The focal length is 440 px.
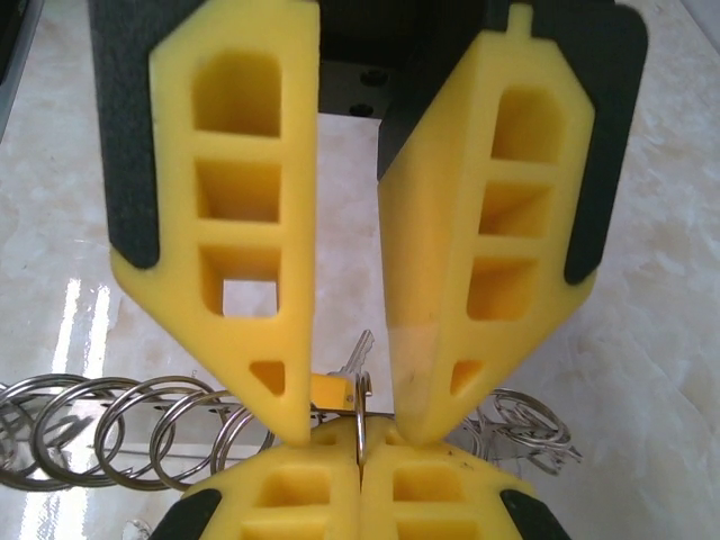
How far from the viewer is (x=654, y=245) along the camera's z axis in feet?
1.169

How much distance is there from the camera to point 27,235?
261mm

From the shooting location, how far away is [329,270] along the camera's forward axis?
0.290m

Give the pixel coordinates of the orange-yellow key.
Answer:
[329, 389]

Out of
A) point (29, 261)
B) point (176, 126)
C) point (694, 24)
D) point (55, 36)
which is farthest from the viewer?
point (694, 24)

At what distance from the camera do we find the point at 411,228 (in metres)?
0.082

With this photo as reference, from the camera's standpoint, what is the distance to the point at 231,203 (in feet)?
0.218

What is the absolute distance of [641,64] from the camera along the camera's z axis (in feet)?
0.204

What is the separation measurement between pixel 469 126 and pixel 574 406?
0.270 m

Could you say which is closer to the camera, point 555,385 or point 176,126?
point 176,126

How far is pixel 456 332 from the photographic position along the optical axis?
0.218 ft

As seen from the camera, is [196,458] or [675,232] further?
[675,232]

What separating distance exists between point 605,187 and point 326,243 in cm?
24.1

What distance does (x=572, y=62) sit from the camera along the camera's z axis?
0.198ft

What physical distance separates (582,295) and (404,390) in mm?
34

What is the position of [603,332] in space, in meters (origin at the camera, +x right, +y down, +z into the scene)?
(0.171, 0.040, 0.308)

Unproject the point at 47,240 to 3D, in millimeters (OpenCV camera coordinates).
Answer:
(-187, -21, 262)

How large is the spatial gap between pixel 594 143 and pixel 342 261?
236mm
